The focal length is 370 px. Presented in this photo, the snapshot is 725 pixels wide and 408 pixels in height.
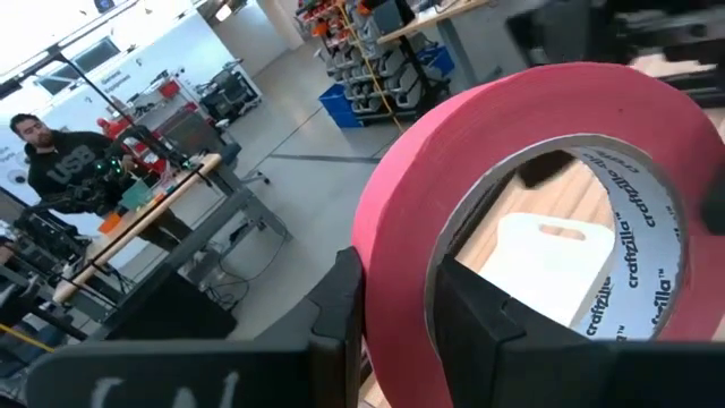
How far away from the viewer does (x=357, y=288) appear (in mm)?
82

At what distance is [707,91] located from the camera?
0.540 m

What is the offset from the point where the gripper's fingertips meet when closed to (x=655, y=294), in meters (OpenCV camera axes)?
(0.086, 0.010, 0.011)

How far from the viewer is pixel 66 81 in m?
3.714

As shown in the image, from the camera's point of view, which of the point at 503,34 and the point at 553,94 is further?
the point at 503,34

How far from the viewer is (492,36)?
377.3cm

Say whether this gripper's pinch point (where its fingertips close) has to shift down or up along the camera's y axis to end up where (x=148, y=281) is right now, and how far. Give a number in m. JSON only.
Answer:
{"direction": "down", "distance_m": 0.435}

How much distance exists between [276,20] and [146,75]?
81.49 inches

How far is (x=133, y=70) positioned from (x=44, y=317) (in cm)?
319.2

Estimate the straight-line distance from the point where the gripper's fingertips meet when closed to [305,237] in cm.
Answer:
285.6

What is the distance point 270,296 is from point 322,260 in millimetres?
445

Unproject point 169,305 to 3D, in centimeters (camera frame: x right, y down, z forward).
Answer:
(-120.8, 60.3, 224.3)

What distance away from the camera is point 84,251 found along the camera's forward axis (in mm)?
2449

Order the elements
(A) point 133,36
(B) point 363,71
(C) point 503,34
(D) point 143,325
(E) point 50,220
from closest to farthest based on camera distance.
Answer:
(D) point 143,325
(E) point 50,220
(B) point 363,71
(C) point 503,34
(A) point 133,36

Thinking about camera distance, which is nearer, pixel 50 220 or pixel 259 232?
pixel 50 220

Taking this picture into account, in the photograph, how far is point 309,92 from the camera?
217.28 inches

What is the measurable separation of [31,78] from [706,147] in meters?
4.941

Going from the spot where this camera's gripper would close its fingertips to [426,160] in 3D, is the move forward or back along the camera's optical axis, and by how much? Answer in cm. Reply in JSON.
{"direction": "back", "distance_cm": 1.9}

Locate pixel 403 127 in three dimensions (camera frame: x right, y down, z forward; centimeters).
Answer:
(35.7, -74.7, 343.3)

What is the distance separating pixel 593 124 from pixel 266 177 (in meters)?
4.489

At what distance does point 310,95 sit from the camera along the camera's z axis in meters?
5.457

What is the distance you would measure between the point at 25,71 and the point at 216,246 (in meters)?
2.596

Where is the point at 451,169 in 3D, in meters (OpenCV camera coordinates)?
(0.022, -0.010, 0.093)

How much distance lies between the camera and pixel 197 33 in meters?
4.816

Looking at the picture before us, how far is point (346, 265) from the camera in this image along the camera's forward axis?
0.094 metres

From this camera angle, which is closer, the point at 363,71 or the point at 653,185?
the point at 653,185

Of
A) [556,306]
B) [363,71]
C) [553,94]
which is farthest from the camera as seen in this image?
[363,71]
